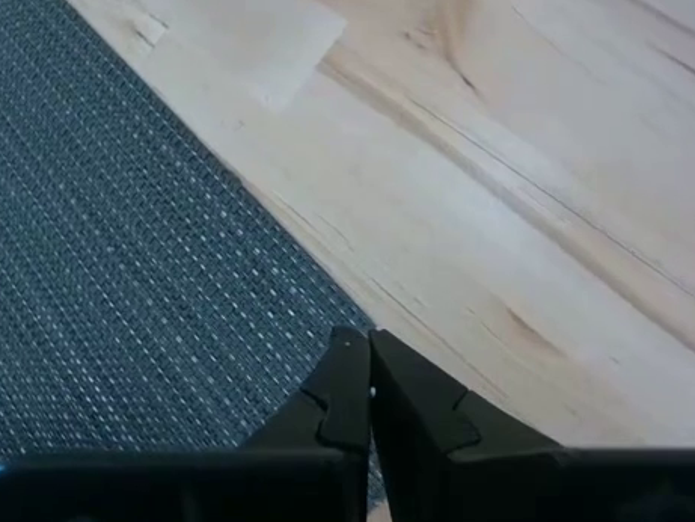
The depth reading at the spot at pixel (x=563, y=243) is 0.152 m.
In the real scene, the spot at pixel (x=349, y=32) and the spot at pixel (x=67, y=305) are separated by 0.162 m, point to point.
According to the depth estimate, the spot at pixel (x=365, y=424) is 0.066 m from the camera.
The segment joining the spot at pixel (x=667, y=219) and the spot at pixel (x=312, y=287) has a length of 0.111 m.
